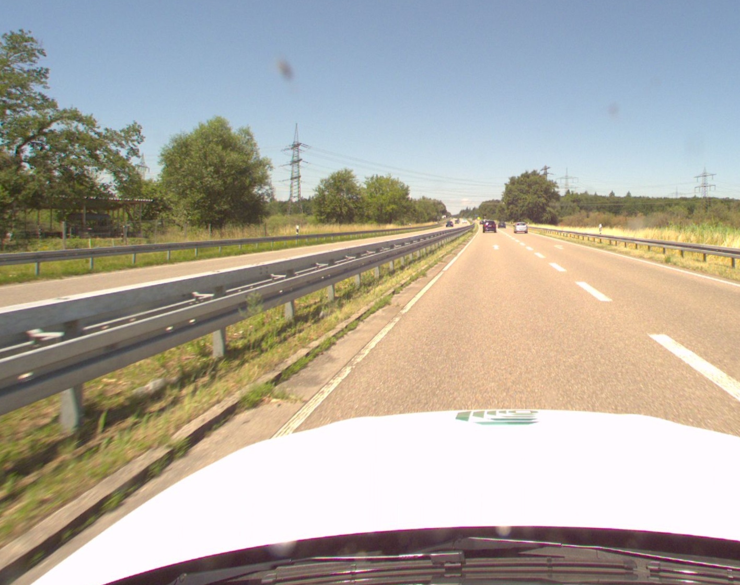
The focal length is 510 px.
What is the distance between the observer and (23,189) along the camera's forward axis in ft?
112

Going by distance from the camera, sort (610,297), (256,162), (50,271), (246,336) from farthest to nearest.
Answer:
1. (256,162)
2. (50,271)
3. (610,297)
4. (246,336)

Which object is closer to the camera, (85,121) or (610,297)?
(610,297)

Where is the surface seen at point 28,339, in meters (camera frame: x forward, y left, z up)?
(4.45, 2.37, -0.28)

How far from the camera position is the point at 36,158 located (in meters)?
40.4

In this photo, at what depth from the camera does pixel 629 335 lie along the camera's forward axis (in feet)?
20.5

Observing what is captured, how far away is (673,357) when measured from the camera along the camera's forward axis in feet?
17.1

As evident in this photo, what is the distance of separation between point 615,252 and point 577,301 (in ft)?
52.1

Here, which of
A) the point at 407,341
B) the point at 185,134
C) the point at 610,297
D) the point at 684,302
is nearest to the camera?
the point at 407,341

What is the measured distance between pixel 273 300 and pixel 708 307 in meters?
7.13

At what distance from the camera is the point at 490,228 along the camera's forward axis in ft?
222

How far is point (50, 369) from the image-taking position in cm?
389

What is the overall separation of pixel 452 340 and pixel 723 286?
784 cm

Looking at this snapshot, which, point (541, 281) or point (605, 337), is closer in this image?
point (605, 337)

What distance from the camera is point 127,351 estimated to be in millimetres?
4418

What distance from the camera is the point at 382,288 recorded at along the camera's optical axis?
36.6 feet

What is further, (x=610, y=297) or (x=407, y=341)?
(x=610, y=297)

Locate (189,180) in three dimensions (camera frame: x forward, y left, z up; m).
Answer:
(47.79, 14.91, 9.82)

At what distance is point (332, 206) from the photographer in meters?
77.7

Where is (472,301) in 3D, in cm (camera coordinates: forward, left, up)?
(960, -199, -20)

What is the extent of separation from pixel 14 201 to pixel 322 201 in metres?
47.1

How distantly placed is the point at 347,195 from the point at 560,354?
75.6 m

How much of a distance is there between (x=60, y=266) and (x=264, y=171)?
32187 mm
